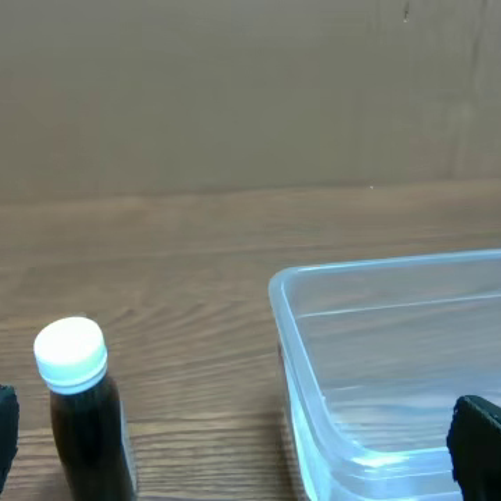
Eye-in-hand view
> Let's figure out how wide the white cap at pixel 68,345 is.
2.8 cm.
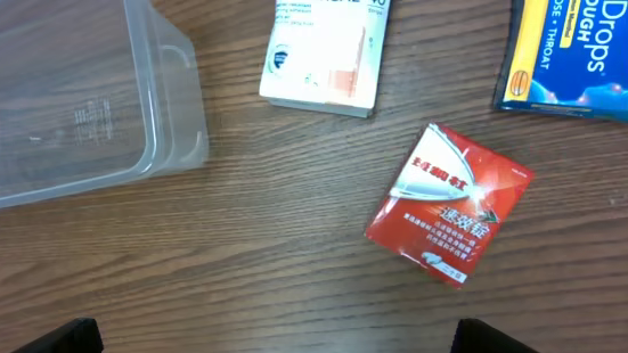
> Let's figure out how wide the red packet at pixel 461,186 is.
7.0 cm.
